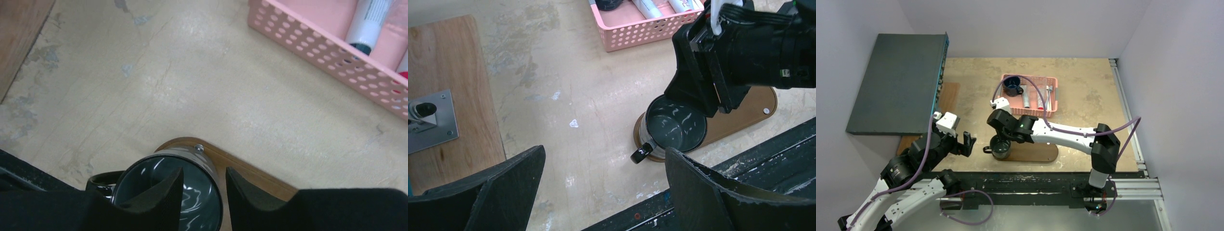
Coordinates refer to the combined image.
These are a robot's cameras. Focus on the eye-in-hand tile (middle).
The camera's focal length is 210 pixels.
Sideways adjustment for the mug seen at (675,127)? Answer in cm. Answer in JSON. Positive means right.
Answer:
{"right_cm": 11.2}
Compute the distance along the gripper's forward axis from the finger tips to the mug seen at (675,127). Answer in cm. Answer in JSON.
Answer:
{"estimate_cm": 14.4}
